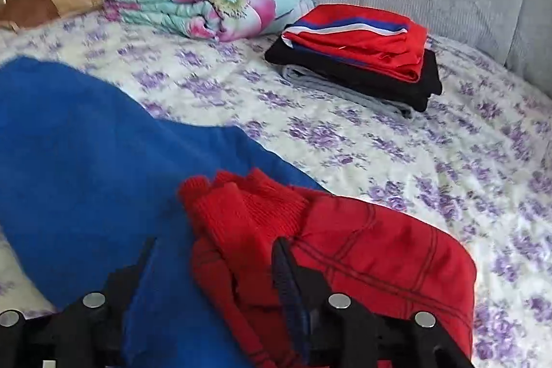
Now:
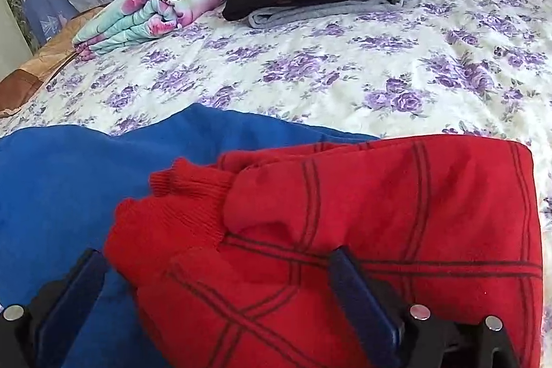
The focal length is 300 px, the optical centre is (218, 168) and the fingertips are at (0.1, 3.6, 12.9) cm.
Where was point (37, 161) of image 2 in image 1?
[62, 101]
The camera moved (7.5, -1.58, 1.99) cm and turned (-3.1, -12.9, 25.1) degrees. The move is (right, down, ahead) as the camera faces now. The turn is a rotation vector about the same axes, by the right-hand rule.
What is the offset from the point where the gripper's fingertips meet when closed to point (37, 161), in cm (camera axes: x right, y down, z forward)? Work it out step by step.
Same point in image 1: (62, 101)
Lens distortion: too large to triangulate
Depth ~ 23.9 cm
Right of the camera ~ -16.6 cm
Down from the camera ~ -0.7 cm
Offset = (right, down, depth) - fingertips = (-16.6, -0.7, 23.9) - (0.1, 3.6, 12.9) = (-16.7, -4.3, 11.0) cm
Between the fingers? no
